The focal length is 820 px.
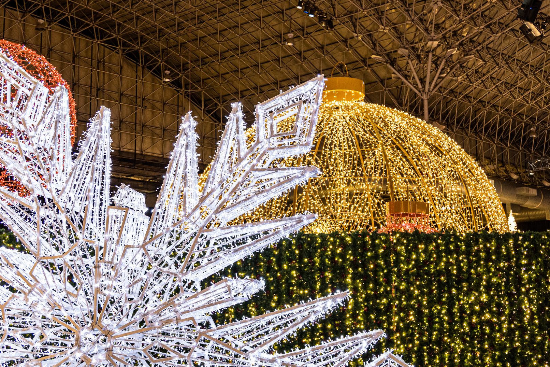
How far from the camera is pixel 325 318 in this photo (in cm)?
743

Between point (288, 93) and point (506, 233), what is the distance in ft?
15.4

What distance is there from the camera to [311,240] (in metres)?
7.50

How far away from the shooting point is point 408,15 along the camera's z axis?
21616 mm

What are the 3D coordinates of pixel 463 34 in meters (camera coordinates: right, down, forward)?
(5.48, -4.33, 23.75)

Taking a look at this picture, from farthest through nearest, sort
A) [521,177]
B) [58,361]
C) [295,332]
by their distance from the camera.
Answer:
[521,177], [295,332], [58,361]

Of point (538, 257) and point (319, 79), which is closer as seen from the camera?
point (319, 79)

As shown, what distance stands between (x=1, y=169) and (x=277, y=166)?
553 centimetres

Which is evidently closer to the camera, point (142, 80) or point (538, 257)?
point (538, 257)

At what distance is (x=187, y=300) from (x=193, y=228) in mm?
367

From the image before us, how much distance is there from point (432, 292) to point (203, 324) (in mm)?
3354

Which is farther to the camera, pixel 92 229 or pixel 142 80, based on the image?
pixel 142 80

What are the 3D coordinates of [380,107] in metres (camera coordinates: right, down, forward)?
(1.08, -0.78, 8.38)

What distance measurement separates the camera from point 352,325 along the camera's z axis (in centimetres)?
742

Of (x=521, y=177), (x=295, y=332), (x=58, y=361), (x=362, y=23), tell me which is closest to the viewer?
(x=58, y=361)

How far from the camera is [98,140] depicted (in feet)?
14.2

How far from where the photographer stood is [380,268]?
25.0 ft

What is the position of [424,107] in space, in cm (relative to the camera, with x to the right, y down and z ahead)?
(395, -202, 2160)

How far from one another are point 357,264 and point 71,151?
3.67 m

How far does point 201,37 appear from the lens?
25.8m

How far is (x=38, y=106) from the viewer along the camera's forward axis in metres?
4.21

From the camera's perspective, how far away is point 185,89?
28.3 meters

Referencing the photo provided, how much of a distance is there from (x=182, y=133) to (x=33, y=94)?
788mm
